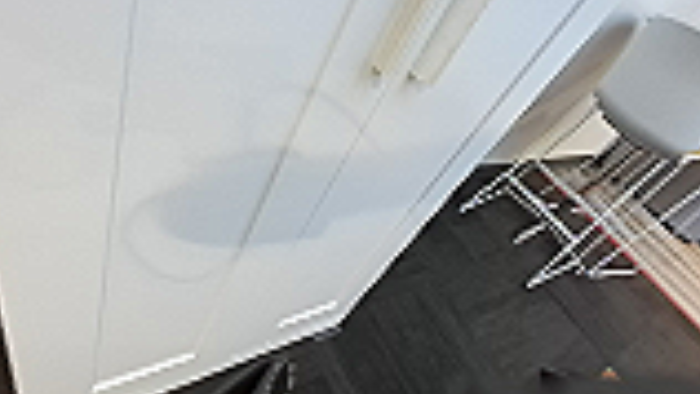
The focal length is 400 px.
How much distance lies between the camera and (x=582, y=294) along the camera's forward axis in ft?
6.515

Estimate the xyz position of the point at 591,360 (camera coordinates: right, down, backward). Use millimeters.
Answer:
(1003, 683, -1666)

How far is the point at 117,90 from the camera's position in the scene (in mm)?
337

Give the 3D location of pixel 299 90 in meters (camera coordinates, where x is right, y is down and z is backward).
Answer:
(-0.057, -0.118, -0.442)

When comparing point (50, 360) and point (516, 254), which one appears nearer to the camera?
point (50, 360)

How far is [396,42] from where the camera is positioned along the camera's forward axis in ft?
1.405

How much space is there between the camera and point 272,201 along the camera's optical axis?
57.4cm

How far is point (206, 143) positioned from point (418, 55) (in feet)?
0.886

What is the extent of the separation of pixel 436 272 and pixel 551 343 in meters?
0.552

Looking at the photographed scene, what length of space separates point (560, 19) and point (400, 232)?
522mm

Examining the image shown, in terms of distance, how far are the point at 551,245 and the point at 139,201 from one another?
2.222 metres

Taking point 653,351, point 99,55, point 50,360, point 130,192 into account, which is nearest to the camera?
point 99,55

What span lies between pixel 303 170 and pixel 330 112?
0.101 metres

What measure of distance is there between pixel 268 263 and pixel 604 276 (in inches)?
85.08

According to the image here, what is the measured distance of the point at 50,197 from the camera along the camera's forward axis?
376 mm

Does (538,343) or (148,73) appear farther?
(538,343)

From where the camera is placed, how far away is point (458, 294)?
1606 mm

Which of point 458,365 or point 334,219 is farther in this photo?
point 458,365

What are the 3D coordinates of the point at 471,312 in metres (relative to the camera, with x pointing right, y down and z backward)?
(0.478, 0.454, -1.569)

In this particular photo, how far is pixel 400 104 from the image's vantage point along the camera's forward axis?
0.556 m

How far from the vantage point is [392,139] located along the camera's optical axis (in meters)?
0.611

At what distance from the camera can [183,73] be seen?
0.358m

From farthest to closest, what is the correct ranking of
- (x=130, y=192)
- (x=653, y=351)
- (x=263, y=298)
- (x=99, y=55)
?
(x=653, y=351)
(x=263, y=298)
(x=130, y=192)
(x=99, y=55)
